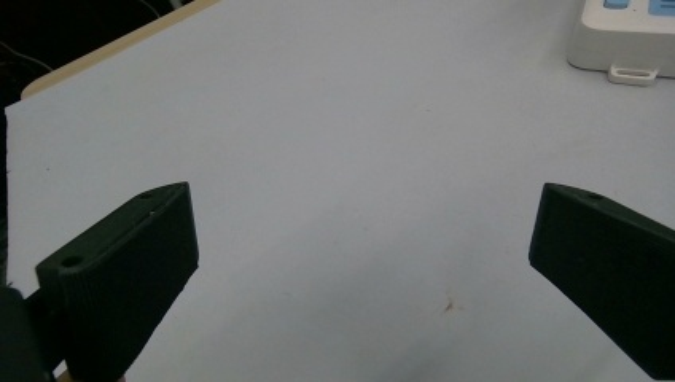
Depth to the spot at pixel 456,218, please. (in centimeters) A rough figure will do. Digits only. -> 18
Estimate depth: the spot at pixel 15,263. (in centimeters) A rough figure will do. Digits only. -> 22
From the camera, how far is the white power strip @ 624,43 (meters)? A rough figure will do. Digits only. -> 0.20
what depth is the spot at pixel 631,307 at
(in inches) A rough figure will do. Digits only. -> 3
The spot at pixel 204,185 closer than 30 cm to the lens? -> yes
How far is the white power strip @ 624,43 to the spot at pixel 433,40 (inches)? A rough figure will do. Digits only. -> 5
